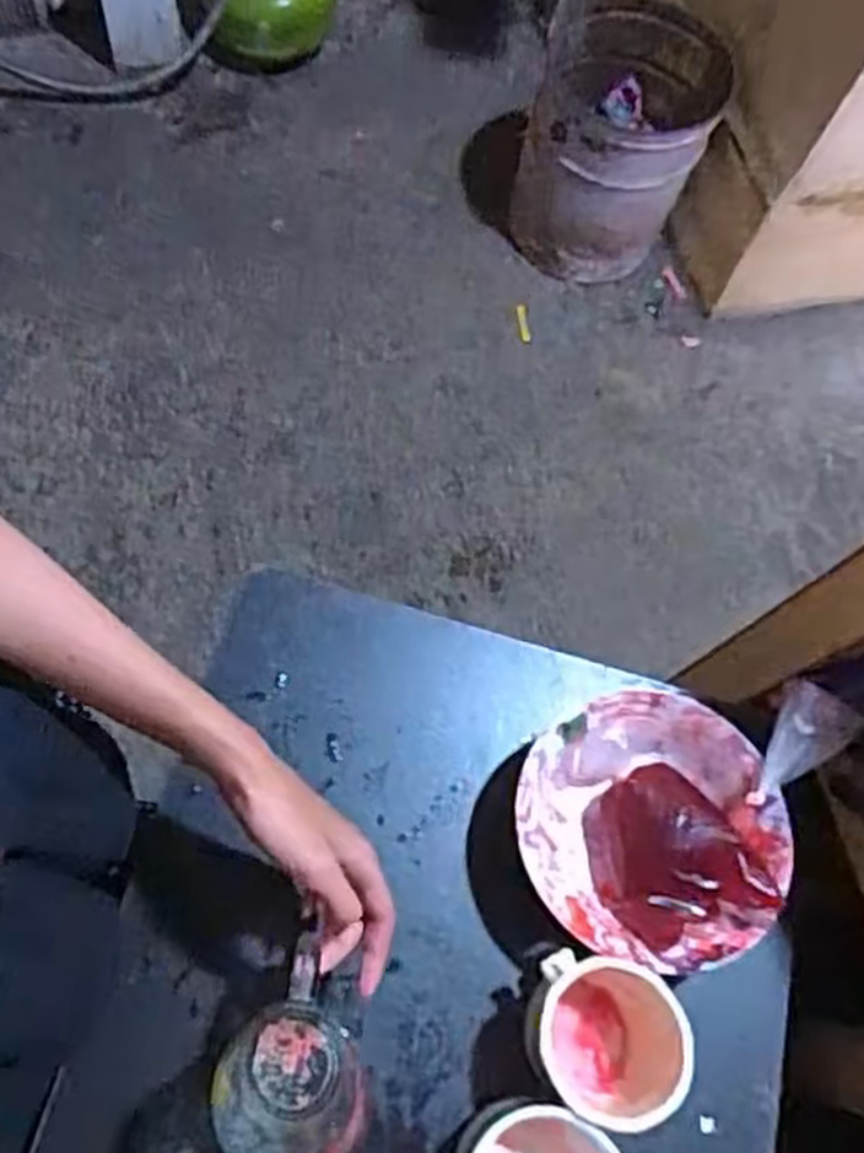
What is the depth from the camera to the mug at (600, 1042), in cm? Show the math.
Edges: (612, 958), (612, 1133)
True span across the line of sight ≈ 9.6 cm
Apparent span = 1133 - 958 = 175 px
Focal length ≈ 980 px
Depth = focal length × true span / apparent span = 980 × 9.6 / 175 = 53.8 cm
